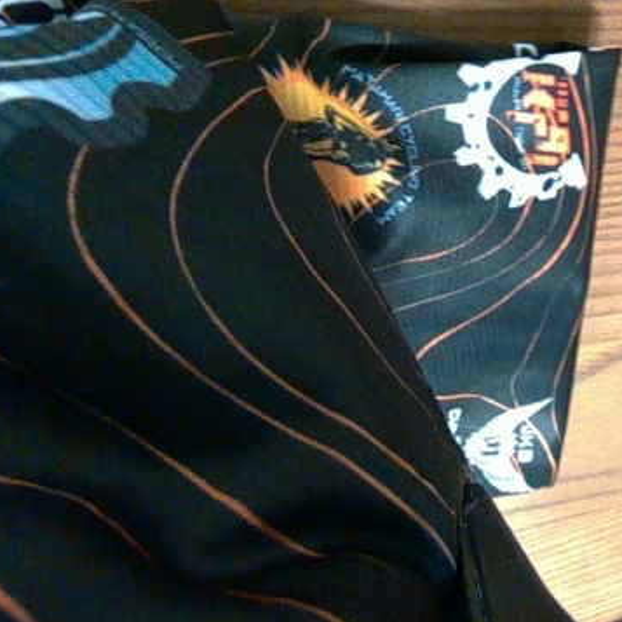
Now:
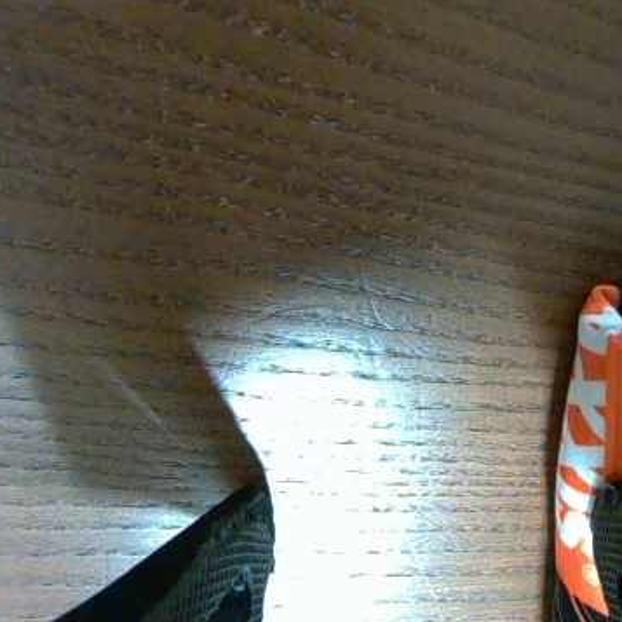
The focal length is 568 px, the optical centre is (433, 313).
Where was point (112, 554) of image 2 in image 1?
out of view
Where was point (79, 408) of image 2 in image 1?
out of view
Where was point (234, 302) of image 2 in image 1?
out of view
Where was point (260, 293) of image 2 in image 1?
out of view
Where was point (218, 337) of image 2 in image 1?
out of view
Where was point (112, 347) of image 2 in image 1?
out of view
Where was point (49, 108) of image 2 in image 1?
out of view
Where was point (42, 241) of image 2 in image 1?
out of view
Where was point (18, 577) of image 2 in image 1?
out of view
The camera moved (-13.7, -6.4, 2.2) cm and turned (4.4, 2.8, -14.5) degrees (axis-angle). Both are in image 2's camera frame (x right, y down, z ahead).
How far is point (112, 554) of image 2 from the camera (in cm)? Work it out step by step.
Same point in image 1: out of view, so can't triangulate
Estimated depth: about 9.1 cm
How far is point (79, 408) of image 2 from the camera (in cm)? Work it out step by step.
Same point in image 1: out of view, so can't triangulate
Estimated depth: about 7.8 cm
